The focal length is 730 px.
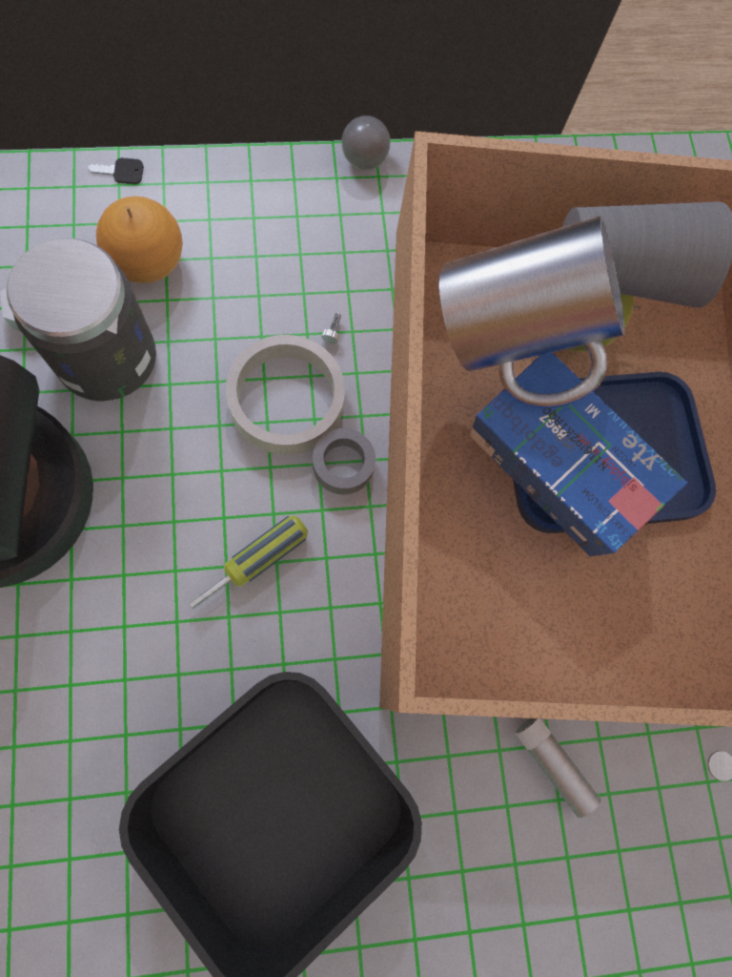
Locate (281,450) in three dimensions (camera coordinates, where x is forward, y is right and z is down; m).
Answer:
(0.568, -0.066, -0.029)

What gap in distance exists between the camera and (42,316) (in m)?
0.474

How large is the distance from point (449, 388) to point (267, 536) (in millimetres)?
194

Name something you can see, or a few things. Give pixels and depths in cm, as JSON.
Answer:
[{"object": "ball", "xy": [365, 142], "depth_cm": 61.6}, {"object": "mug", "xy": [535, 305], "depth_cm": 44.8}]

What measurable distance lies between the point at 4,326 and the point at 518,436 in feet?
1.369

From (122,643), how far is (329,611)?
152mm

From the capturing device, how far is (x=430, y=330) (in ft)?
2.009

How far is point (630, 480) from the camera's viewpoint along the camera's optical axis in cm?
49.2

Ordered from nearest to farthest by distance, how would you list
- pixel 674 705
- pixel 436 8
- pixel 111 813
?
pixel 111 813 → pixel 674 705 → pixel 436 8

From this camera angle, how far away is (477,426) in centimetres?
52.8

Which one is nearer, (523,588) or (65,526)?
(65,526)

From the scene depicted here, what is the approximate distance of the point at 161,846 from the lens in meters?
0.482

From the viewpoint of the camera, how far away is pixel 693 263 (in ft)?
1.618

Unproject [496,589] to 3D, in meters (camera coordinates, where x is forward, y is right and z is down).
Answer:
(0.558, 0.100, 0.077)

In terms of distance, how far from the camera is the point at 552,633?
21.72 inches

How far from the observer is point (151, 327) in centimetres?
59.7

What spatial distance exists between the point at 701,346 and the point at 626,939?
464mm

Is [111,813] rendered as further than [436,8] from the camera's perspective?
No
